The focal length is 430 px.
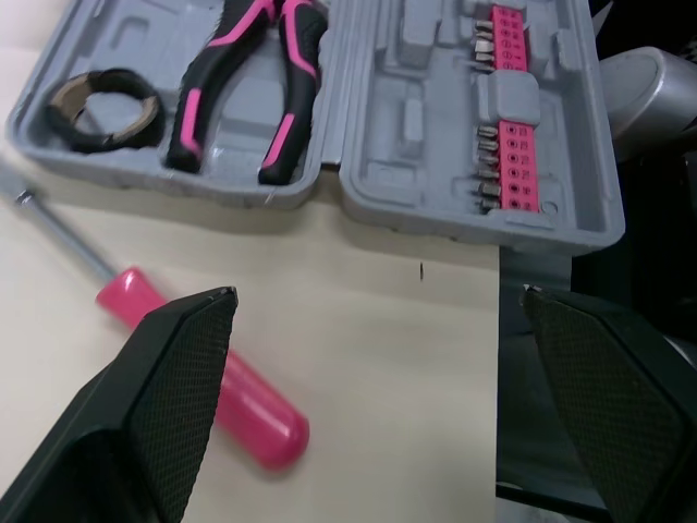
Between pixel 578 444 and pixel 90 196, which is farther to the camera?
pixel 90 196

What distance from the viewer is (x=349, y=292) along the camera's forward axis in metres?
0.17

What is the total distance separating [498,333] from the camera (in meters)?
0.17

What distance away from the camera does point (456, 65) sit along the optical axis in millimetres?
204

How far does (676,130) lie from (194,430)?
26.2 centimetres

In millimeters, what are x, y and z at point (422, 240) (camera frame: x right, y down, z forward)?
(30, -9, 177)

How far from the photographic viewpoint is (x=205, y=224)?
0.555ft

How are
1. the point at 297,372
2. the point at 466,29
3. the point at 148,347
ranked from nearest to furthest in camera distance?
the point at 148,347, the point at 297,372, the point at 466,29

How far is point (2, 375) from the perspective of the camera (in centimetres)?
14.3

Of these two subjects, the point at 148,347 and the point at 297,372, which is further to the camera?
the point at 297,372

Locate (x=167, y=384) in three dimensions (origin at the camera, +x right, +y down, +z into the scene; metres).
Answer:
(-0.028, 0.019, 0.065)

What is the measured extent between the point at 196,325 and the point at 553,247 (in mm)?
144

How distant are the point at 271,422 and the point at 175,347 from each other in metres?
0.08

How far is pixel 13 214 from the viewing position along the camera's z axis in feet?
0.54

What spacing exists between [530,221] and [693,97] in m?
0.13

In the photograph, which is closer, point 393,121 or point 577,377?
point 577,377

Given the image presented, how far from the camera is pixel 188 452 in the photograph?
0.234 ft

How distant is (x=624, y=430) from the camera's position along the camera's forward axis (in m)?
0.07

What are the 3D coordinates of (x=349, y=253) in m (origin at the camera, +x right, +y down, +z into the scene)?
(0.000, -0.003, 0.172)

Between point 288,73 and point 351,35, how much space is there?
1.45 inches

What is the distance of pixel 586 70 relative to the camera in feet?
0.69

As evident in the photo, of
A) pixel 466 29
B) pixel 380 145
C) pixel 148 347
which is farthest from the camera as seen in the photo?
pixel 466 29

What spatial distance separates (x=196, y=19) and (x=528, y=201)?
6.79 inches
